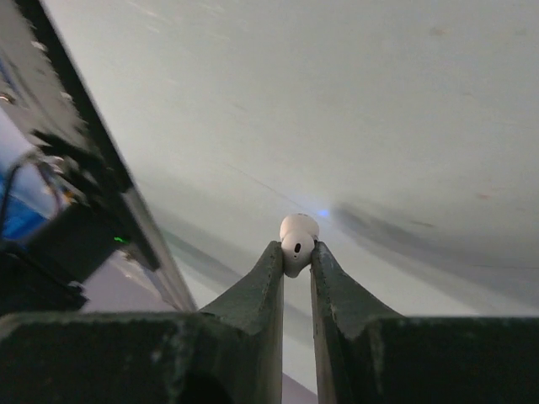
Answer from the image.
[request] How much space is there between your fingertips and the white earbud near <298, 235>?
[reply] 1.3 centimetres.
